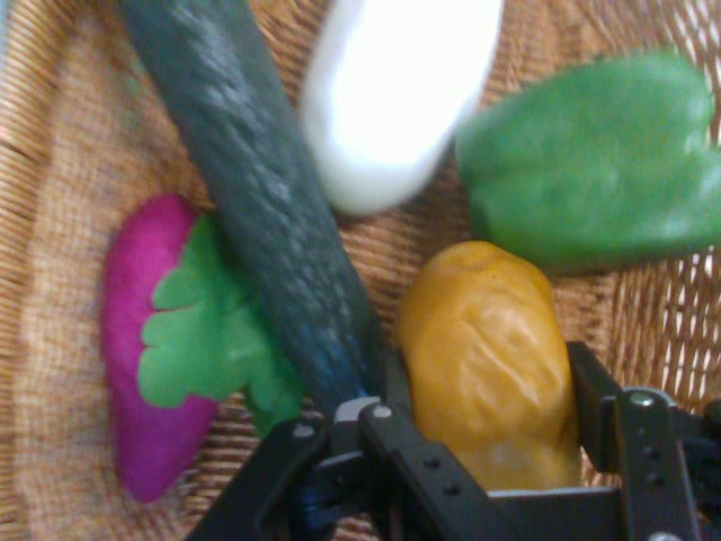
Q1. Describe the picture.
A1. A black gripper reaches into a woven basket holding a cucumber, a green bell pepper, a smooth white item, a lumpy yellow-orange item and a purple item beside a green leaf shape.

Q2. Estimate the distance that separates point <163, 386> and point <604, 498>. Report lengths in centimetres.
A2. approximately 16.5 centimeters

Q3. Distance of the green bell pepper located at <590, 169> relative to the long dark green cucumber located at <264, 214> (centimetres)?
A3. approximately 9.4 centimeters

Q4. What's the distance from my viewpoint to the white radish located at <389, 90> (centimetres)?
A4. approximately 22.3 centimeters

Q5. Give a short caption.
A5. Gripper over a basket of colourful vegetables

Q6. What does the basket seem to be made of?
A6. It seems to be made of woven wicker or a similar natural fibre.

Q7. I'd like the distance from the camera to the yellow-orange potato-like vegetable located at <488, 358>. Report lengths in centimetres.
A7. approximately 15.8 centimeters

